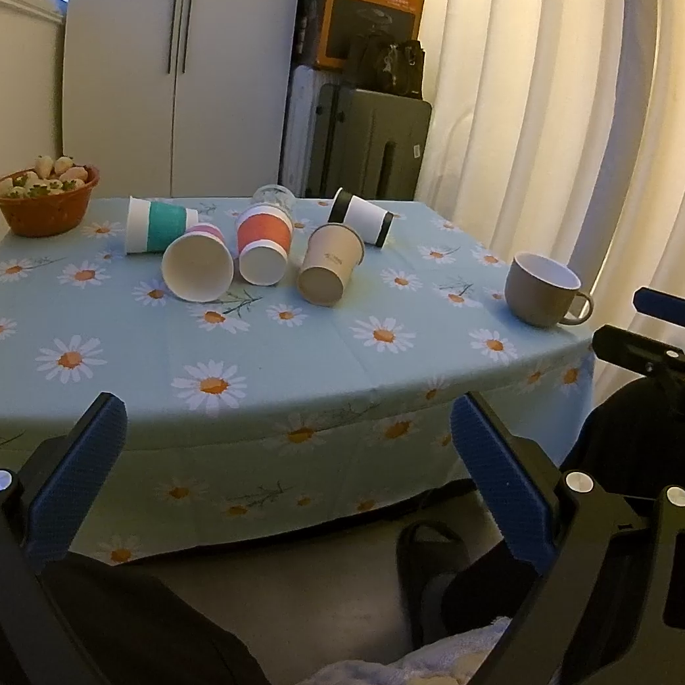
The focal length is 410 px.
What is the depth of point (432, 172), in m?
1.44
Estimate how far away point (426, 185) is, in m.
1.47
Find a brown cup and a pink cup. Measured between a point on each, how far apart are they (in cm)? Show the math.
Brown cup: pixel (330, 263), depth ≈ 42.5 cm
Pink cup: pixel (199, 265), depth ≈ 41.1 cm
Gap across the image ≈ 13.6 cm
Depth gap = 42.5 − 41.1 = 1.4 cm
Total distance = √(gap across the image² + depth gap²) = √(13.6² + 1.4²) = 13.7 cm
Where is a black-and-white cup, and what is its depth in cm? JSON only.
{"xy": [362, 217], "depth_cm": 58.3}
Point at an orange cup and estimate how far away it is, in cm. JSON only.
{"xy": [265, 244], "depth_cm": 44.3}
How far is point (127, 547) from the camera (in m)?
0.35
